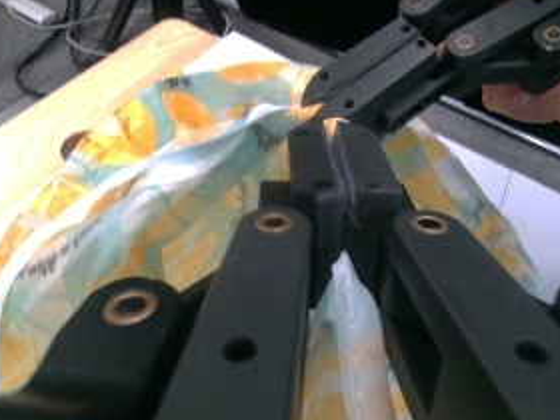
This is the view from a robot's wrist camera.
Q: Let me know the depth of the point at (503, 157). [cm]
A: ~159.2 cm.
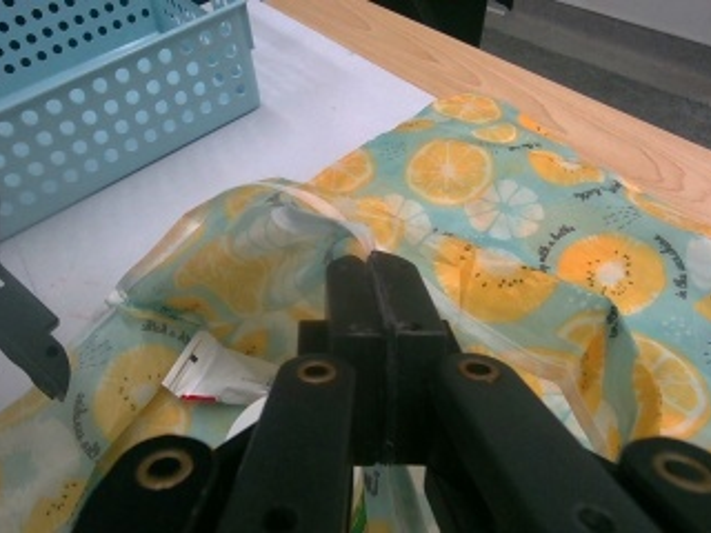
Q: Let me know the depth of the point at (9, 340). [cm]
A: ~12.2 cm.
